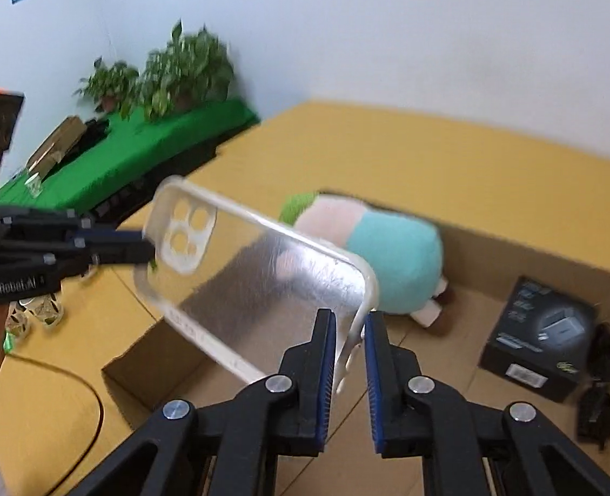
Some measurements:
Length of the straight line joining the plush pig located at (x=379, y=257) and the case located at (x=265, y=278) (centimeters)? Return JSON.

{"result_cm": 16.3}

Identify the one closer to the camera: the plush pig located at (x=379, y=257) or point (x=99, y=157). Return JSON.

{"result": "plush pig located at (x=379, y=257)"}

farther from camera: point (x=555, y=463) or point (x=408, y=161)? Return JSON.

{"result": "point (x=408, y=161)"}

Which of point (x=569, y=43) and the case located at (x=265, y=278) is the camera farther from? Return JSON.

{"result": "point (x=569, y=43)"}

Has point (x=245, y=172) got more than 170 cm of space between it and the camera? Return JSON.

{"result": false}

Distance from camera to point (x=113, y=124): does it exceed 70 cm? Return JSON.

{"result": true}

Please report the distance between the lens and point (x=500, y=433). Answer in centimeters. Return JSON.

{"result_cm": 5.8}

